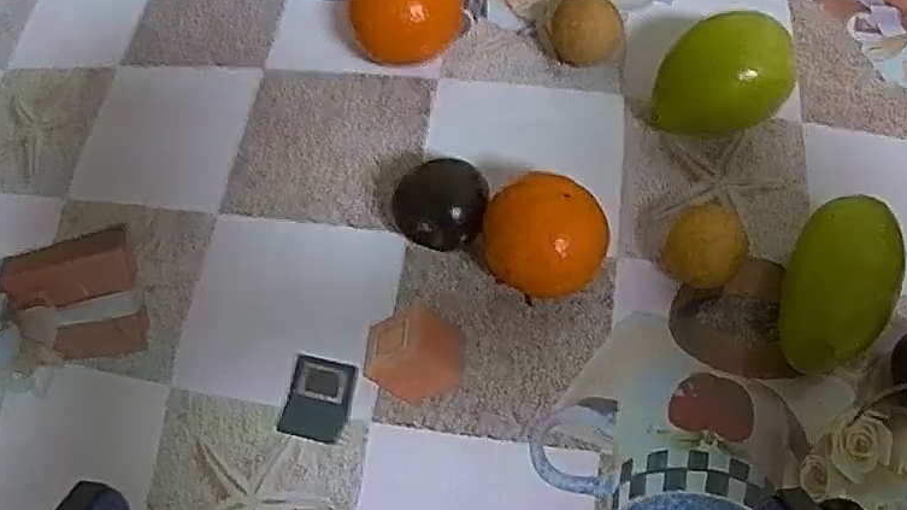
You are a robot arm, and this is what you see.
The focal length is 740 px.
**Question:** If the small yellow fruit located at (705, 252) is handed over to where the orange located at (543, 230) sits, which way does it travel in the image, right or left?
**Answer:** left

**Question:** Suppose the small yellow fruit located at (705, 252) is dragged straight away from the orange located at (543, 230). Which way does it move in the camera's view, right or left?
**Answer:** right

